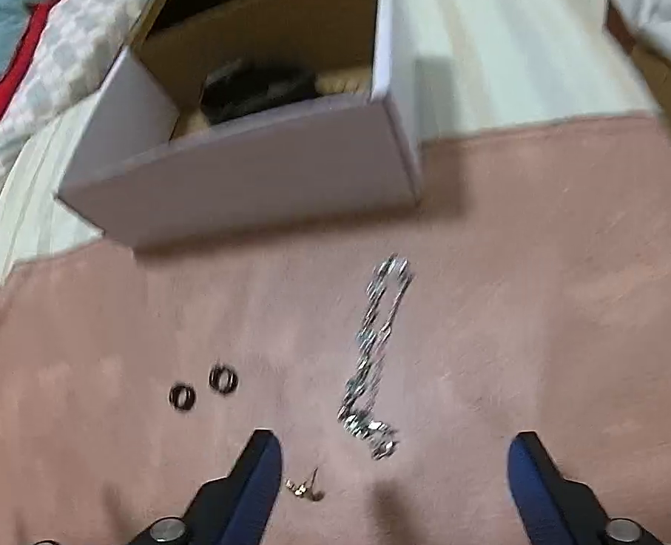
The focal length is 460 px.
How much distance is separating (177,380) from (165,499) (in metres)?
0.059

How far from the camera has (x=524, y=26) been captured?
9.75 inches

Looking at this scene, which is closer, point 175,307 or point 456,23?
point 175,307

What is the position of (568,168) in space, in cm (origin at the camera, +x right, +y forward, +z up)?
(10.8, 19.3, 5.2)

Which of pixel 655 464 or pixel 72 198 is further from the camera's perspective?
pixel 72 198

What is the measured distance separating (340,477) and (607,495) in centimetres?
10.4

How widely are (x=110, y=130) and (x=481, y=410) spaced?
256 millimetres

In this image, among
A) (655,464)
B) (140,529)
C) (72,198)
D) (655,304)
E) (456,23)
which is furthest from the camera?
(456,23)

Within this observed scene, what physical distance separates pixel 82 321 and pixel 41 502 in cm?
12.0

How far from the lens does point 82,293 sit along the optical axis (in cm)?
27.2

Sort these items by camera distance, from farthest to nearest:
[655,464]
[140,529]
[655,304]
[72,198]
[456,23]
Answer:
1. [456,23]
2. [72,198]
3. [140,529]
4. [655,304]
5. [655,464]

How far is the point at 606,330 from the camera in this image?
156 millimetres

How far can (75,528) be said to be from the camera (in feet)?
0.652

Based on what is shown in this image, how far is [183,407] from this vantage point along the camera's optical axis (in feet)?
0.670

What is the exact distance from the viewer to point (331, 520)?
0.160 m

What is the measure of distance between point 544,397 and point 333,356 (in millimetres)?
88

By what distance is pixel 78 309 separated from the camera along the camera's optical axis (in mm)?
267

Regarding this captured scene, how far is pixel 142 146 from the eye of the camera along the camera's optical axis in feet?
0.908

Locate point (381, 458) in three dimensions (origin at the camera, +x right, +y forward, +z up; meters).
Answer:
(0.017, 0.165, -0.071)

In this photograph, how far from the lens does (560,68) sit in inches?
8.75

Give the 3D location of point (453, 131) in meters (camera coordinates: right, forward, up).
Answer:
(0.059, 0.224, 0.074)

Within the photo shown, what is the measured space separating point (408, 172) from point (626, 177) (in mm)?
105

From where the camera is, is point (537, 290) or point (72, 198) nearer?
point (537, 290)
